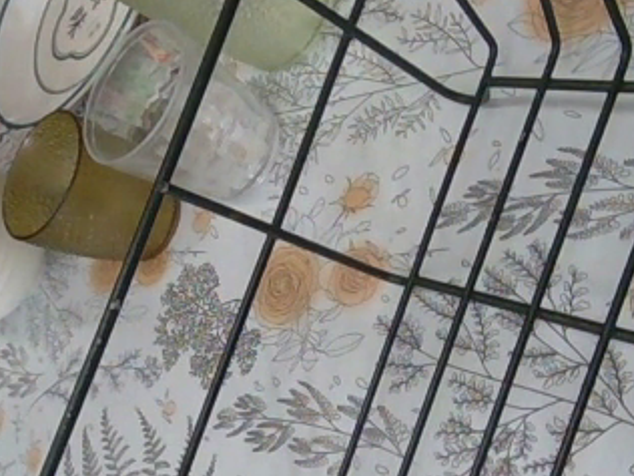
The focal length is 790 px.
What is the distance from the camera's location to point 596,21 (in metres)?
0.319

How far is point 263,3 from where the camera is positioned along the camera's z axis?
378 mm

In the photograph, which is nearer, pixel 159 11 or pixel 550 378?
pixel 550 378

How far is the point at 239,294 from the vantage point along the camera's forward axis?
15.43 inches

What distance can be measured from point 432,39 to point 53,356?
296 mm

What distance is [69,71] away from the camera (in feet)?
1.773

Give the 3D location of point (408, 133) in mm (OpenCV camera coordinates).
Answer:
(39, -46, 359)

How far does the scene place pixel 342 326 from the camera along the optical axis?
1.136 ft

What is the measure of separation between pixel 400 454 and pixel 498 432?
0.041 metres

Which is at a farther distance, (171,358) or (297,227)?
(171,358)

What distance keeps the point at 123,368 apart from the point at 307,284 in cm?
13.5

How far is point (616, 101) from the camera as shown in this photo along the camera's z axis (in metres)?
0.303

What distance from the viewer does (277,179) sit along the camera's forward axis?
15.85 inches

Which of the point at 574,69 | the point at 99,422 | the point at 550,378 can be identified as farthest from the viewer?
the point at 99,422

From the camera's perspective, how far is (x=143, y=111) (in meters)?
0.396

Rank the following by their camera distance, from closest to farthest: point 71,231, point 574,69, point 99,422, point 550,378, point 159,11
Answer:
point 550,378 → point 574,69 → point 159,11 → point 71,231 → point 99,422

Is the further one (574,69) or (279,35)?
(279,35)

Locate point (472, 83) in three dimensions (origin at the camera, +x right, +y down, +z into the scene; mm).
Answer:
(64, -64, 346)

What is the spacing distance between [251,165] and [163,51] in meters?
0.070

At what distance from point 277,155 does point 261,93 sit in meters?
0.045

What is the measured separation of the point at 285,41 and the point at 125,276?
18.6 cm

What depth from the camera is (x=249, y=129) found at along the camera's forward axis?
0.384 metres

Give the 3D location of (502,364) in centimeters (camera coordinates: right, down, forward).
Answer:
(6.7, 4.7, 29.6)
